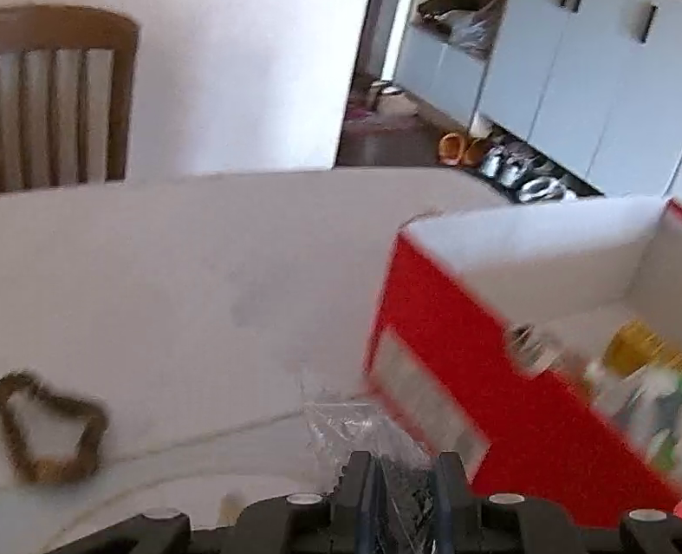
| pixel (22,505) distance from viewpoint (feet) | 0.9 |
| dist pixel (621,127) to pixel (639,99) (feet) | 0.4 |
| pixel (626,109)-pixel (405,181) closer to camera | pixel (405,181) |
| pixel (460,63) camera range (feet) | 9.2 |
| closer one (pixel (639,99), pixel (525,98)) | pixel (639,99) |
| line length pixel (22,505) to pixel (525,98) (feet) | 8.5 |
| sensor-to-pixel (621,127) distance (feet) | 7.1 |
